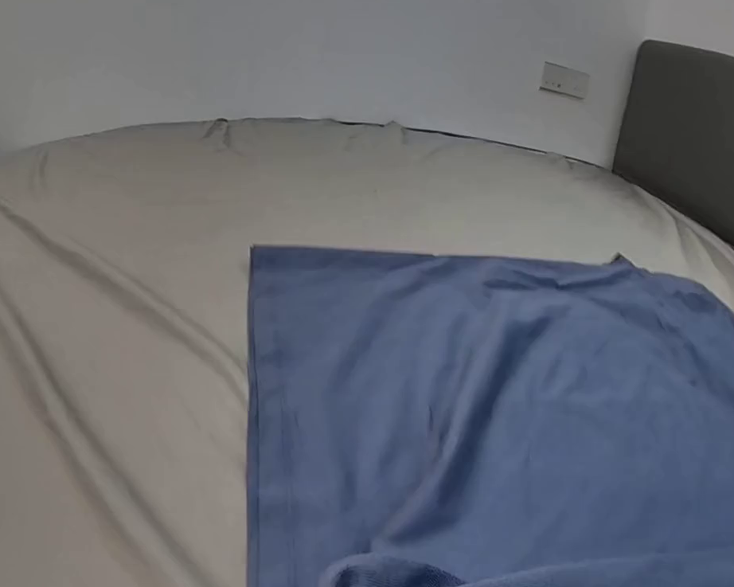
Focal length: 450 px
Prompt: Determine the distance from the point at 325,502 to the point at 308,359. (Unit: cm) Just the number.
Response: 13.1

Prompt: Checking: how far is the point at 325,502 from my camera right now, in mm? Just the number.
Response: 235

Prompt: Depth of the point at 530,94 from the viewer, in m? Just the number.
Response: 1.331

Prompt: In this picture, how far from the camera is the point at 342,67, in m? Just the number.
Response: 1.222

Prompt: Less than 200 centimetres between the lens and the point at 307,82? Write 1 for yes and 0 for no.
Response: 1

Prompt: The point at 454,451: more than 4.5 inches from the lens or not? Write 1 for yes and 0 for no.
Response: 1

